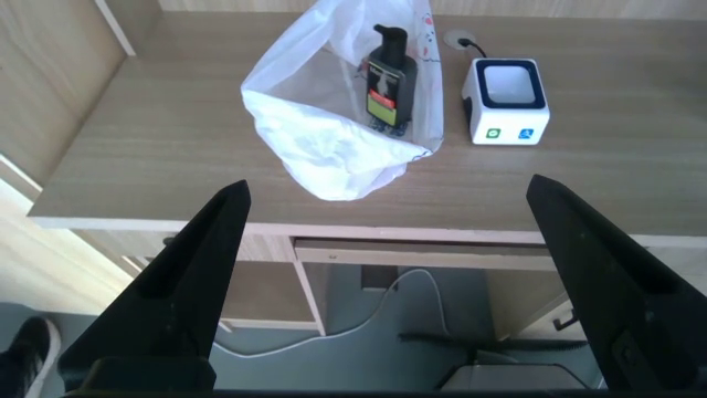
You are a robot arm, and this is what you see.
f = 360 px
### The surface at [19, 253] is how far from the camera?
Estimated at 69.5 cm.

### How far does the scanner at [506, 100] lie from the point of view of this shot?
Around 48.5 cm.

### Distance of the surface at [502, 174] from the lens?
Somewhere near 48.9 cm.

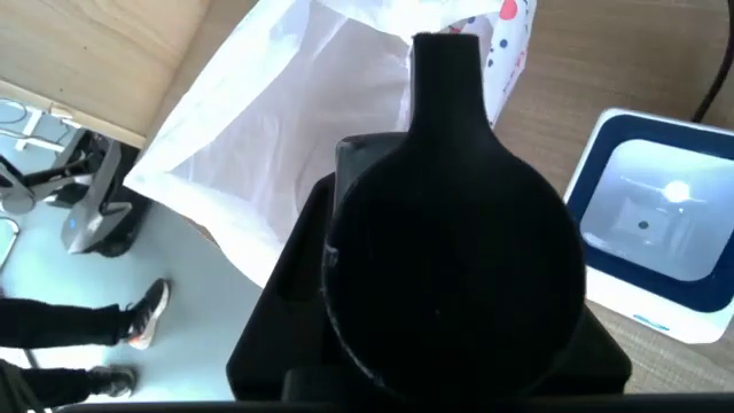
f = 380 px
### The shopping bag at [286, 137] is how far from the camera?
Estimated at 39.4 cm.

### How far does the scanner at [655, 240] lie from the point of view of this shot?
Around 20.0 cm.

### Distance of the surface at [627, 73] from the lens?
Somewhere near 28.4 cm.

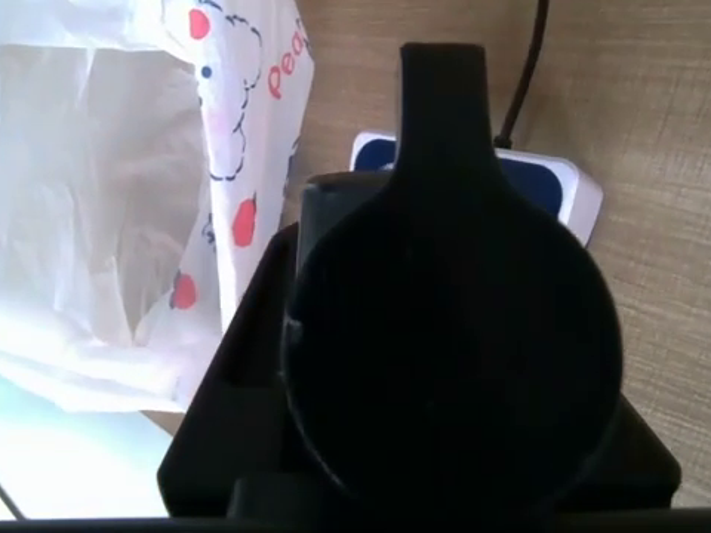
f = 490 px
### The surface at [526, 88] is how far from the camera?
Estimated at 23.7 cm.

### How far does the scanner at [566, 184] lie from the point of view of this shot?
Around 16.7 cm.

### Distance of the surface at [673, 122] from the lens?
Somewhere near 20.7 cm.

